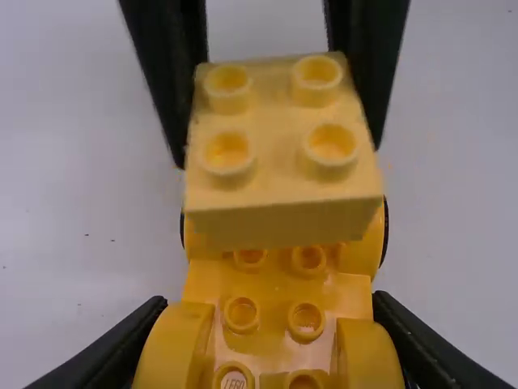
what depth is the yellow block located at 283,172 at
Use m. A rough figure will do. Answer in a sentence. It's about 0.05m away.
How broad is the yellow block located at 283,172 in m? A rough figure will do. Answer in a sentence. That'd be about 0.03m.
